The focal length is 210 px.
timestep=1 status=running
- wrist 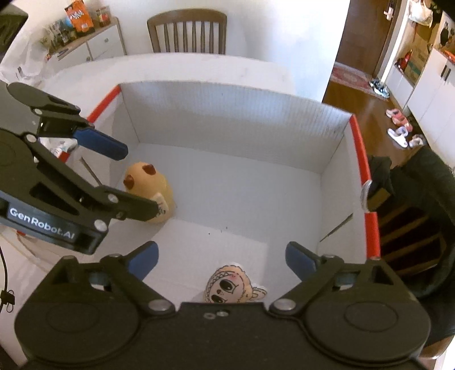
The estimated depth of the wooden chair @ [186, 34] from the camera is 93.0 centimeters.
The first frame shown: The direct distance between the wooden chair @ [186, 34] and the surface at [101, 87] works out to 82.0 centimeters.
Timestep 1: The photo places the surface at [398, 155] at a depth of 131.1 centimeters.
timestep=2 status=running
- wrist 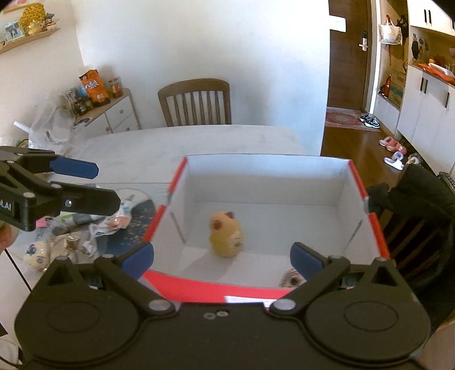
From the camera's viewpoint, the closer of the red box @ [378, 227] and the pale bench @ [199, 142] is the red box.
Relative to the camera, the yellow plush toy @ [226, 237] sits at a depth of 28.1 centimeters.
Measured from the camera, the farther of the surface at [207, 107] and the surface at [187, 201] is the surface at [207, 107].
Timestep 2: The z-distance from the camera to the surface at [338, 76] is 219.9 centimeters.
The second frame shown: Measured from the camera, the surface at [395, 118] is 172.2 centimeters away.
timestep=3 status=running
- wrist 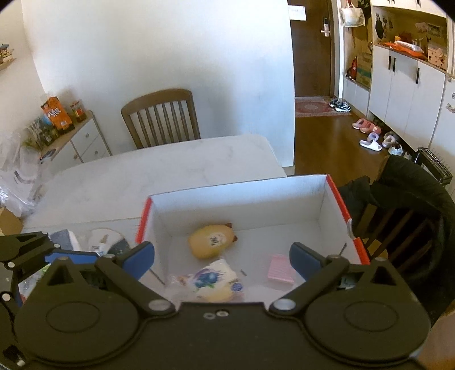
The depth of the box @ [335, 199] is 26.0 centimeters.
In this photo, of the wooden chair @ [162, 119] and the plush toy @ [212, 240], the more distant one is the wooden chair.
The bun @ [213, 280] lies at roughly 27.1 centimeters from the camera.
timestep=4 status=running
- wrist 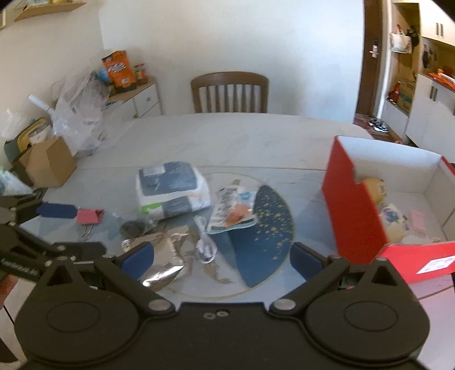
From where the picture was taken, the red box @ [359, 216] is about 20.9 centimeters away.
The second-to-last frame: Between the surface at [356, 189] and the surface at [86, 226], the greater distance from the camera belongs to the surface at [356, 189].
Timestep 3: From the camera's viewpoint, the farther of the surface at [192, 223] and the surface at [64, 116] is the surface at [64, 116].
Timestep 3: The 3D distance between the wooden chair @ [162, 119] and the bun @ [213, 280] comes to 119.1 centimeters.
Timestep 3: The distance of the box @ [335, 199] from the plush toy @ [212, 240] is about 19.0 centimeters.
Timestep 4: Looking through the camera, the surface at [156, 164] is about 46.4 centimeters away.
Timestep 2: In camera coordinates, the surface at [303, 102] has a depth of 115.0 centimeters.
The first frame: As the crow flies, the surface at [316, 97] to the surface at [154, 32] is 105.2 centimeters.
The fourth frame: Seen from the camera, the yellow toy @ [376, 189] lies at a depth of 28.5 centimeters.
